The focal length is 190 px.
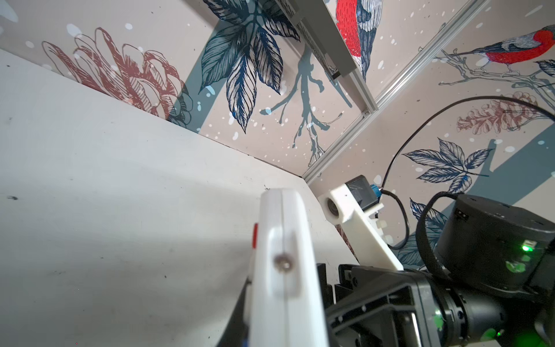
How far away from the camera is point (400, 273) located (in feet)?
0.424

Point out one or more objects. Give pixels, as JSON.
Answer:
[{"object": "remote control", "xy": [285, 270]}]

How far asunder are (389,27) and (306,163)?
54.3 cm

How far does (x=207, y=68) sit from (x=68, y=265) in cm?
43.4

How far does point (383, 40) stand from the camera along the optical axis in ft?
2.138

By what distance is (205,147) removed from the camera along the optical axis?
507mm

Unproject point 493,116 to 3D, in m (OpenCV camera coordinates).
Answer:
(0.655, -0.147, 0.586)

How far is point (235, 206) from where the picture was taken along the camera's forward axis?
425 millimetres

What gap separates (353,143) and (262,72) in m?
0.519

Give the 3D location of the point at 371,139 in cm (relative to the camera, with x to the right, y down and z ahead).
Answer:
(39.7, -11.7, 81.8)

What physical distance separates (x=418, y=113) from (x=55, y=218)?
0.951 meters

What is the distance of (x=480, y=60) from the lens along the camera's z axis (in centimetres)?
64.0

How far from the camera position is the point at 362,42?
624mm

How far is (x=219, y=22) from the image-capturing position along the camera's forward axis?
1.417 ft

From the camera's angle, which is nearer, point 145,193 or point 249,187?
point 145,193

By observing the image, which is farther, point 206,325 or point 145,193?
point 145,193

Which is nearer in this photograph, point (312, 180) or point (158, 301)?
point (158, 301)

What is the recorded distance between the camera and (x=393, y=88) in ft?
2.591
